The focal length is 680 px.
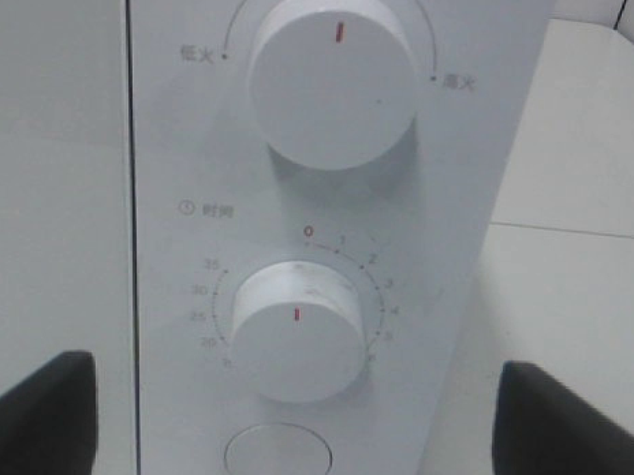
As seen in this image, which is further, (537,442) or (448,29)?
(448,29)

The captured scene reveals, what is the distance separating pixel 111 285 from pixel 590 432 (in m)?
0.133

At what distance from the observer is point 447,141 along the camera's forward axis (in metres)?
0.167

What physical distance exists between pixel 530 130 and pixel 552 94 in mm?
114

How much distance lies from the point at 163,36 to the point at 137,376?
4.08 inches

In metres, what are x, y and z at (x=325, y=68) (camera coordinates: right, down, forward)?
(0.002, -0.035, 0.141)

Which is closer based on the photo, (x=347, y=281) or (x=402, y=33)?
(x=402, y=33)

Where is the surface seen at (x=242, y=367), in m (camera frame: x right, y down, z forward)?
(-0.020, 0.035, 0.183)

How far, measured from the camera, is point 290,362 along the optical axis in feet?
0.595

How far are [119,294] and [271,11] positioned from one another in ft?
0.294

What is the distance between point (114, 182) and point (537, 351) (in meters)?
0.262

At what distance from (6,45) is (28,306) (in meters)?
0.075

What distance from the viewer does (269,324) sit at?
0.175 m

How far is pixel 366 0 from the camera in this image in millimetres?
143

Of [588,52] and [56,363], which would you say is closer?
[56,363]

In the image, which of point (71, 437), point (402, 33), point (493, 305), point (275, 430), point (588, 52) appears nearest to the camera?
point (71, 437)

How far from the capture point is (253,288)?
18.1cm

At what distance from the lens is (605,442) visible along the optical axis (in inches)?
3.66

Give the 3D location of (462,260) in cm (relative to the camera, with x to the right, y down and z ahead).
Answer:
(3.9, 0.6, 18.6)

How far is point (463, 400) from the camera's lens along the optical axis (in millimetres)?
323

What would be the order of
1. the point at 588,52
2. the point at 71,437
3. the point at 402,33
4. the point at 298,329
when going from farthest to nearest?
the point at 588,52 → the point at 298,329 → the point at 402,33 → the point at 71,437

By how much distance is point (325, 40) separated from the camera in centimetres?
13.8

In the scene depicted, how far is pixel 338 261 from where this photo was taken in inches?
7.24
